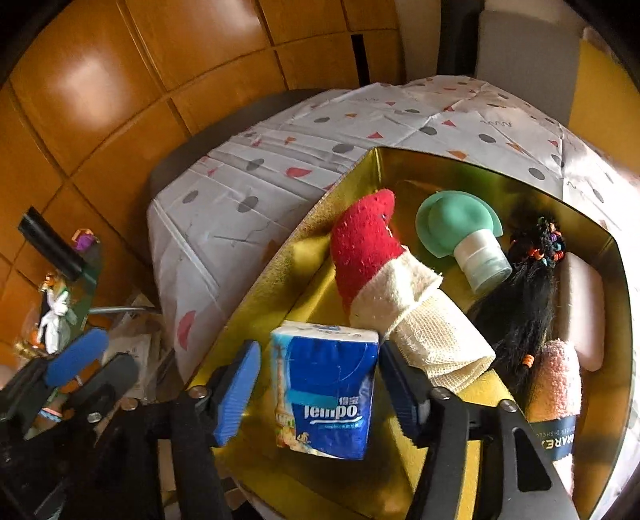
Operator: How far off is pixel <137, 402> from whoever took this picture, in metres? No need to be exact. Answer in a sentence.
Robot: Pixel <137, 402> has a depth from the camera of 0.06 m.
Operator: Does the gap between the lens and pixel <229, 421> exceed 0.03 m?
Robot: Yes
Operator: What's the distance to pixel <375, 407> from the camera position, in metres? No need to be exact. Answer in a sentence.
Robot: The distance from the camera to pixel <375, 407> is 0.12 m.
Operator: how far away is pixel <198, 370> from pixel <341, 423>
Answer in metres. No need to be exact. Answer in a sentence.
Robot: The estimated distance from pixel <198, 370> to pixel <341, 423> is 0.08 m.
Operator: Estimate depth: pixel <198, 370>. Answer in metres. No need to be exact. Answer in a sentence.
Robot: Measured from the camera, pixel <198, 370> is 0.12 m away.
